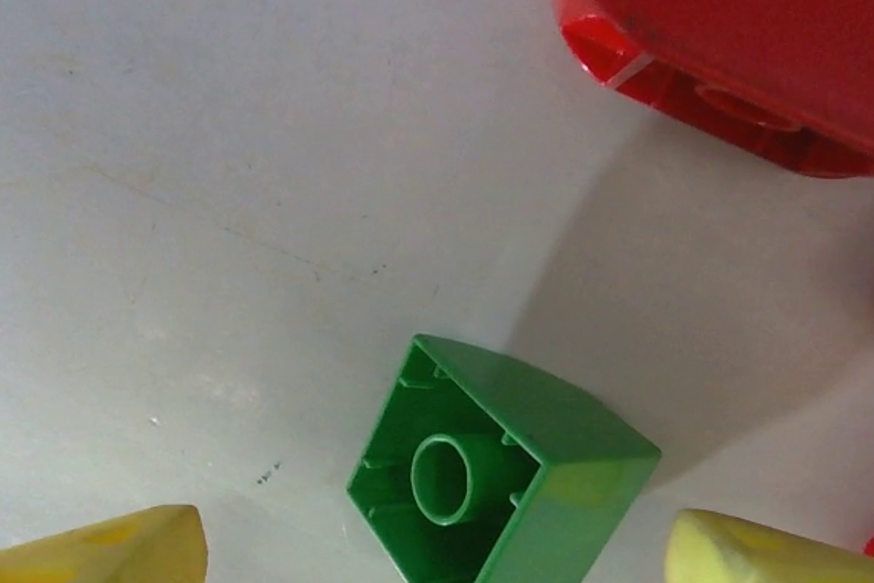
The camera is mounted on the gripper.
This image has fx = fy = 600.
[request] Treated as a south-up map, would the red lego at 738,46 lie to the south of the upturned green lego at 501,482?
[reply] yes
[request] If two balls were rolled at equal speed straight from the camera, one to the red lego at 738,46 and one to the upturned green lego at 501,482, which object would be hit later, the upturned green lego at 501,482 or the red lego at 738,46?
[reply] the upturned green lego
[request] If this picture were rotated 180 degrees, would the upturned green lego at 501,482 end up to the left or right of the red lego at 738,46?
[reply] right
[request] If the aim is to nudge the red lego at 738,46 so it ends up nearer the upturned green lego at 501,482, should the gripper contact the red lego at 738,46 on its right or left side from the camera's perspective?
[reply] right
